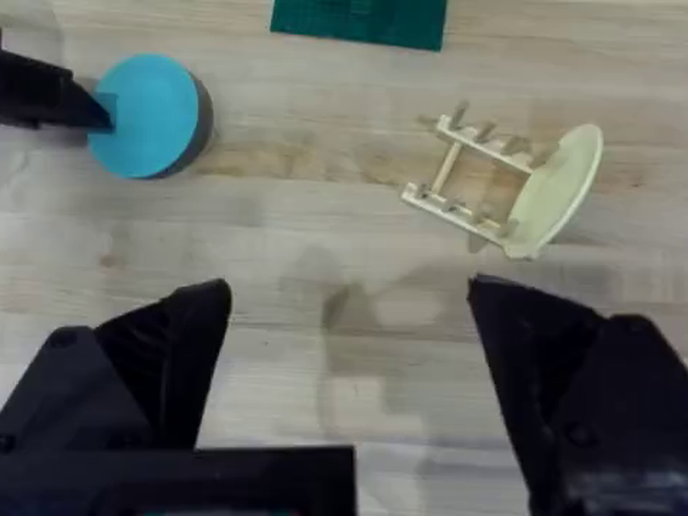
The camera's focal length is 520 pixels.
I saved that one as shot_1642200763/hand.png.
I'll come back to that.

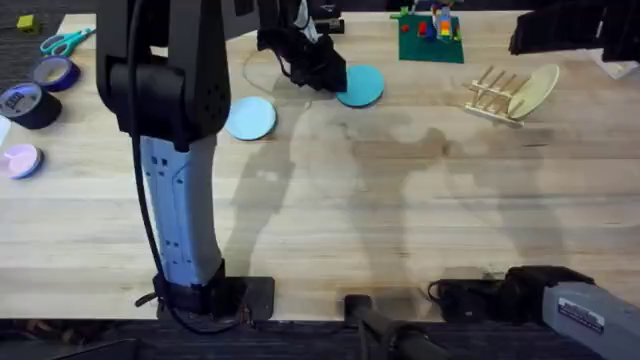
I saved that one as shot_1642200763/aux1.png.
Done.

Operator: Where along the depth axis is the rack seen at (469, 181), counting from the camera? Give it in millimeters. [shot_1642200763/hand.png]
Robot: 467 mm
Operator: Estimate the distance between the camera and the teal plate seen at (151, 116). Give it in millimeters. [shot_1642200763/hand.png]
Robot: 466 mm
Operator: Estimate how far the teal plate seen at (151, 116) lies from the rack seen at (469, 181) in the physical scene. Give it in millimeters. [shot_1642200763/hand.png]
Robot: 289 mm
